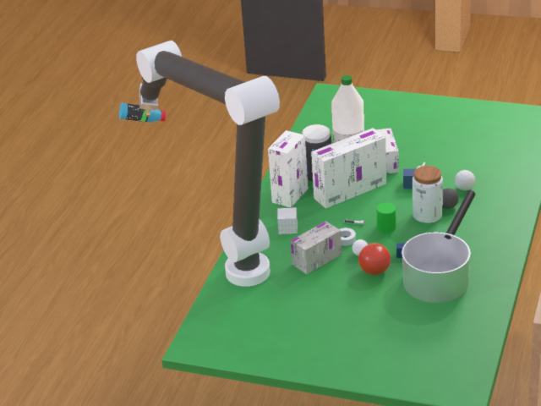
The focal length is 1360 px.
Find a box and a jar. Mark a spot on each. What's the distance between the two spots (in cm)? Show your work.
Box: at (316, 247), depth ≈ 349.2 cm
Jar: at (427, 194), depth ≈ 360.3 cm
Gap in the image plane ≈ 32.7 cm
Depth gap = 360.3 − 349.2 = 11.1 cm
Straight-line distance = √(gap in the image plane² + depth gap²) = √(32.7² + 11.1²) = 34.5 cm
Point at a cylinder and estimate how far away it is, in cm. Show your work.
Pixel: (386, 217)
Edges: (386, 203), (386, 232)
Size in the image = 232 − 203 = 29 px
Actual size ≈ 7.7 cm
Depth = focal length × actual size ÷ size in the image = 1360 × 7.7 ÷ 29 = 361.1 cm
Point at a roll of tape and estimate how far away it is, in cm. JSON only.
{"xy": [350, 237], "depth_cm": 360.2}
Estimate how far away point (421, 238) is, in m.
3.468
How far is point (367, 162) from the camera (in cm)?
375.0
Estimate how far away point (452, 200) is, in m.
3.677
